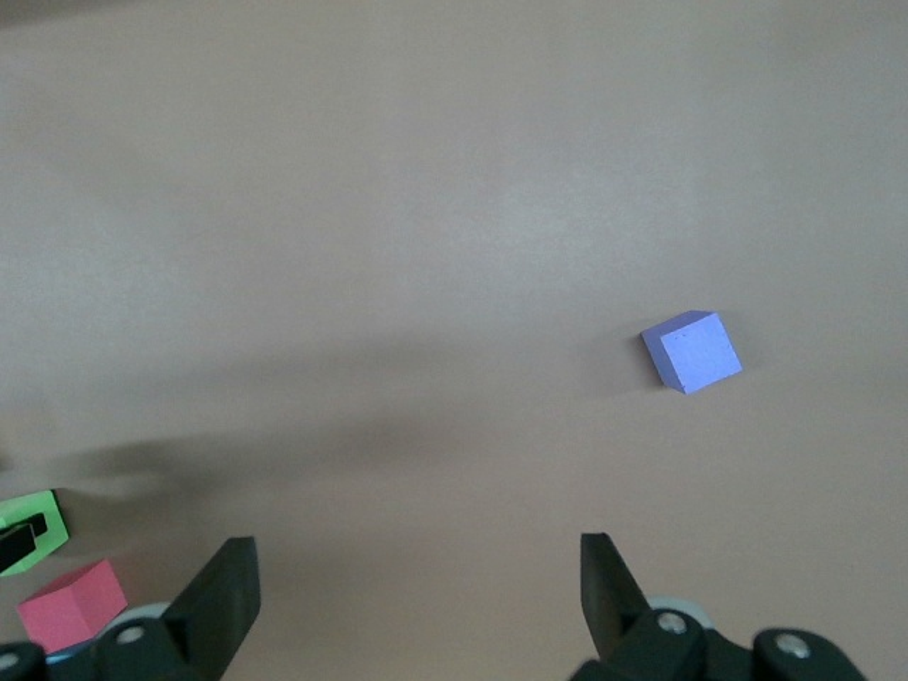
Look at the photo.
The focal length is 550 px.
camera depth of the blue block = 20 inches.
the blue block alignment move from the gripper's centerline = 9 inches right, 0 inches up.
